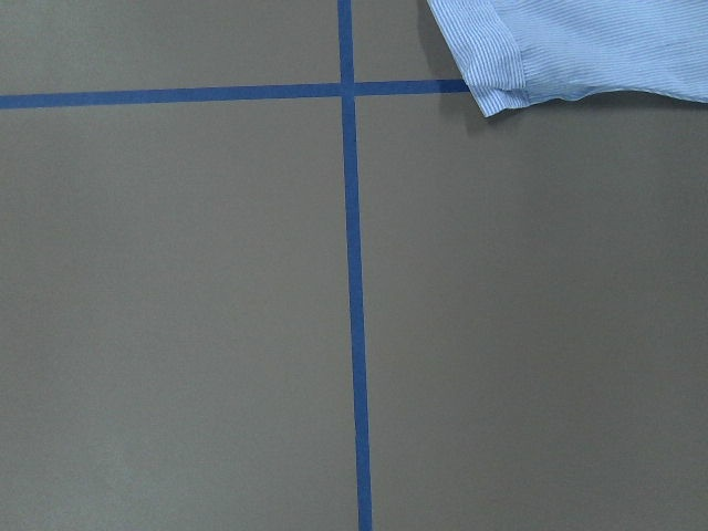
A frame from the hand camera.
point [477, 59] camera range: 14.2 in
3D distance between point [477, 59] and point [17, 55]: 13.2 in
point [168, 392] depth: 14.8 in
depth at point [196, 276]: 14.8 in
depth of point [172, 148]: 14.8 in
